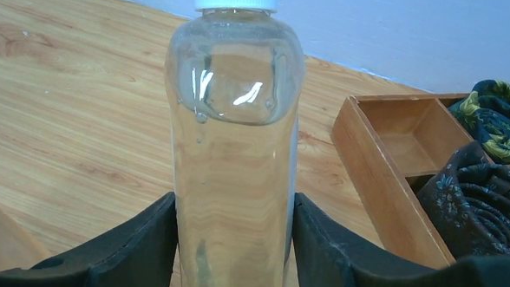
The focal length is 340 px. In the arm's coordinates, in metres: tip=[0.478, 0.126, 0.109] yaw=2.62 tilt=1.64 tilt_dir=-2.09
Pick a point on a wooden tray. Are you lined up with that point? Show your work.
Wooden tray: pixel (394, 141)
Going straight down, the gripper lands at: (235, 200)
Error right in the image: about 0.160 m
Error up in the image: about 0.149 m
Image right, in the arm's axes = (cos(yaw), sin(yaw)) = (cos(2.62), sin(2.62)) = (-0.867, 0.498)
Image up, in the arm's axes = (-sin(yaw), cos(yaw)) = (-0.498, -0.867)
Move = error right * image right + error up * image up = 0.160 * (-0.867, 0.498) + 0.149 * (-0.498, -0.867) = (-0.213, -0.050) m
New position = tip + move = (0.478, 0.126) + (-0.213, -0.050) = (0.265, 0.076) m
Distance to move = sqrt((-0.213)^2 + (-0.050)^2) = 0.219 m
Lined up (within 0.02 m)? 0.219 >= 0.02, so no
